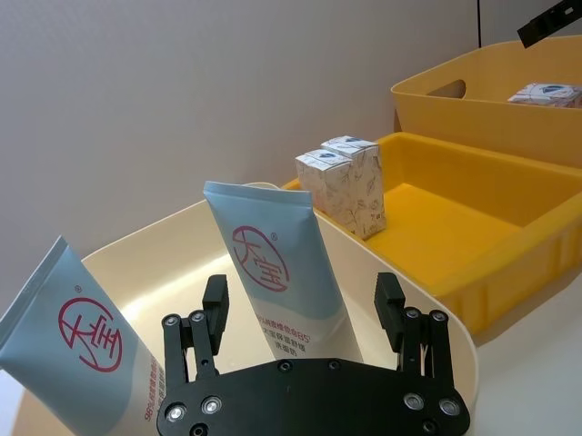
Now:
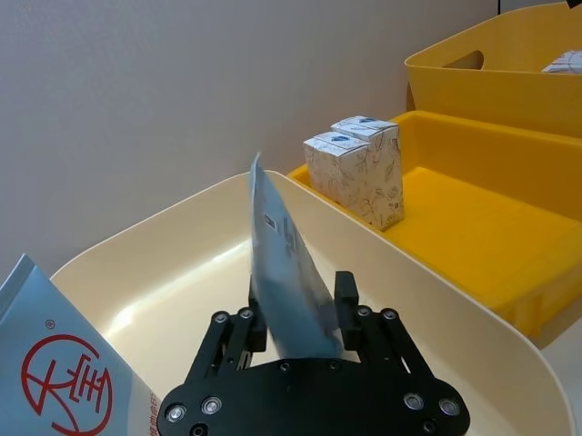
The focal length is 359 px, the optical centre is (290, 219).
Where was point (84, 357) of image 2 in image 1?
[101, 317]
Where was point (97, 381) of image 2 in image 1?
[111, 336]
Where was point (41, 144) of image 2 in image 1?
[66, 154]
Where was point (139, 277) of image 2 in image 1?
[145, 275]
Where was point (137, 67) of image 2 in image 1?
[152, 89]
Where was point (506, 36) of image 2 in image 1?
[486, 67]
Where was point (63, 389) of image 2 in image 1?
[86, 336]
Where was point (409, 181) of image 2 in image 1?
[394, 195]
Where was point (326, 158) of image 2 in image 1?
[313, 172]
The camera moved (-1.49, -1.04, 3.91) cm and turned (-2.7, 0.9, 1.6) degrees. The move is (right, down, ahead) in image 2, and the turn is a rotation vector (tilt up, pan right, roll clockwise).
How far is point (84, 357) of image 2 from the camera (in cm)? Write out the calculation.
In image 1: (101, 317)
Lens distortion: small
Without the rotation = (101, 317) rotated by (2.7, -0.9, -1.6) degrees = (99, 305)
Shift in y = 305 − 357 = -52 px
Pixels from centre = 305 − 219 = 86 px
Depth = (focal length × move down − pixels from centre × move ahead) ÷ shift = (359 × (-1.04) − 86 × 3.91) ÷ (-52) = (-373.36 − 336.26) ÷ (-52) = -709.62 ÷ (-52) = 13.6 cm
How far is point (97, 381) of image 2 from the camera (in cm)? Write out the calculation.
In image 1: (111, 336)
Lens distortion: small
Without the rotation = (111, 336) rotated by (2.7, -0.9, -1.6) degrees = (110, 323)
Shift in y = 323 − 381 = -58 px
Pixels from centre = 323 − 219 = 104 px
Depth = (focal length × move down − pixels from centre × move ahead) ÷ shift = (359 × (-1.04) − 104 × 3.91) ÷ (-58) = (-373.36 − 406.64) ÷ (-58) = -780 ÷ (-58) = 13.4 cm
